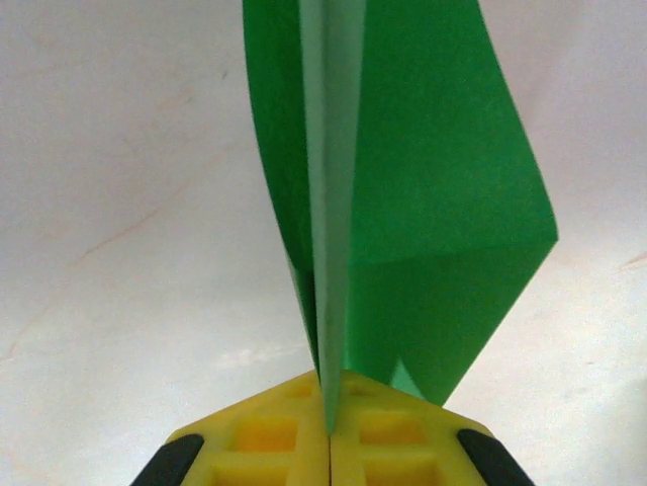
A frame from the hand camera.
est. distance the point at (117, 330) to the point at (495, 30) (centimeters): 13.9
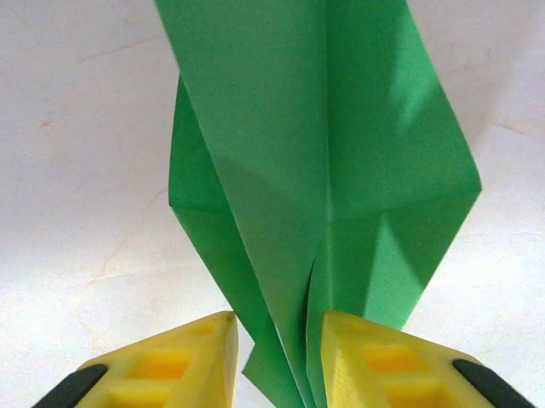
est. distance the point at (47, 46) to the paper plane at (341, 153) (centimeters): 10.1
